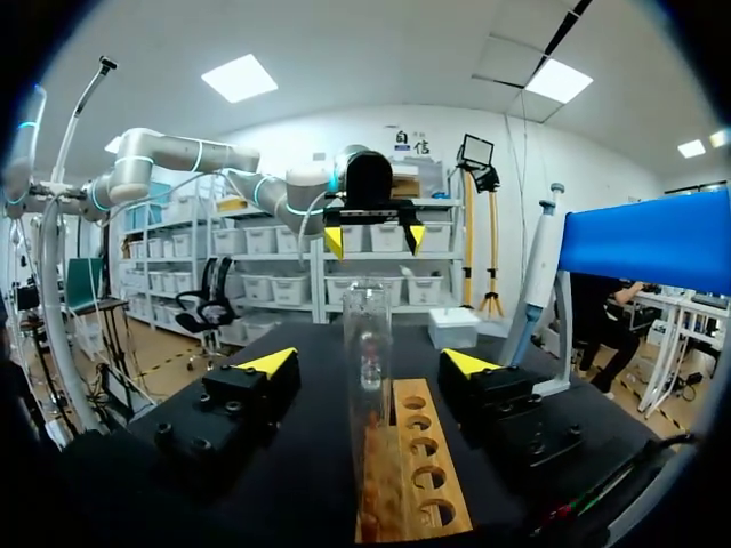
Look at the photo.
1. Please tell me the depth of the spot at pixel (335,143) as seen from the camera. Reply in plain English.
The camera is 2.3 m from the spot at pixel (335,143).
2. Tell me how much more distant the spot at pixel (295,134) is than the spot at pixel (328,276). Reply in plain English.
About 0.4 m further away.
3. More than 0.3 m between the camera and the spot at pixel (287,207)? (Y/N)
Y
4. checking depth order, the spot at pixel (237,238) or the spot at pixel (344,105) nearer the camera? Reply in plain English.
It looks like the spot at pixel (237,238) is nearer.
